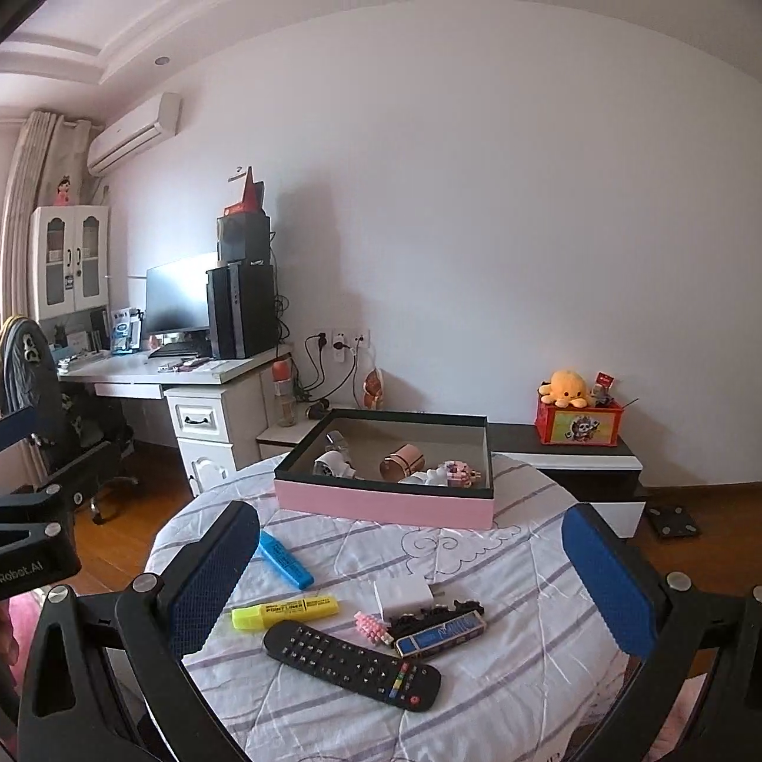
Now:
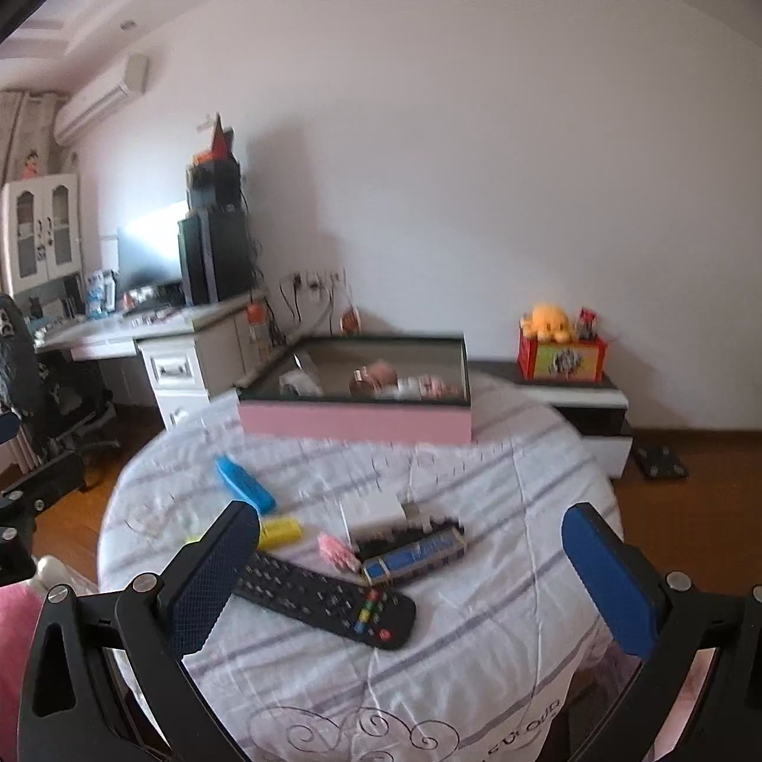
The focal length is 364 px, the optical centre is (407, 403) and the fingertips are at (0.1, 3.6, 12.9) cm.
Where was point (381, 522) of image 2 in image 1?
[411, 602]
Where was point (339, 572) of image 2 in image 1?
[374, 645]
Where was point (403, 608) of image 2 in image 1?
[430, 677]
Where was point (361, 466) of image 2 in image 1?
[391, 548]
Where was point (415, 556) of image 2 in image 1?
[441, 634]
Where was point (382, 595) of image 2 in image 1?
[412, 666]
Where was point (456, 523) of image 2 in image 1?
[477, 604]
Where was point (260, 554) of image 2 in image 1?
[303, 628]
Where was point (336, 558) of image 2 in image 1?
[372, 633]
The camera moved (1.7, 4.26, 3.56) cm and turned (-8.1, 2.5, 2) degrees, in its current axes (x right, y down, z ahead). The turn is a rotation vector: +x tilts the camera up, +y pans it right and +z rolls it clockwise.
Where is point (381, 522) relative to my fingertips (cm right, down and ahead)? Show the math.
Match in image 1: (411, 602)
Lens distortion: too large to triangulate
Depth ≈ 28.0 cm
Right of the camera ≈ -2.1 cm
Down from the camera ≈ 9.5 cm
From the fingertips = (right, down, depth) − fingertips = (-2.1, 9.5, 28.0) − (0.1, 3.6, 12.9) = (-2.2, 5.9, 15.1) cm
Between the fingers? no
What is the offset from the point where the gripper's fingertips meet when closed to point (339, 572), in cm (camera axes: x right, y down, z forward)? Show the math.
Match in image 1: (374, 645)
Lens distortion: noticeable, but triangulation still works here
With the camera's turn undone = (374, 645) rotated by (8.1, -2.5, -2) degrees = (368, 579)
Shift in x = 368 − 339 = 29 px
Pixels from centre = 368 − 407 = -39 px
Depth = (focal length × move right − pixels from centre × move ahead) ÷ shift = (364 × 1.7 − (-39) × 3.56) ÷ 29 = (618.8 − (-138.84)) ÷ 29 = 757.64 ÷ 29 = 26.1 cm
Right of the camera ≈ -5.3 cm
Down from the camera ≈ 13.3 cm
From the fingertips = (right, down, depth) − fingertips = (-5.3, 13.3, 26.1) − (0.1, 3.6, 12.9) = (-5.4, 9.7, 13.2) cm
Between the fingers? no
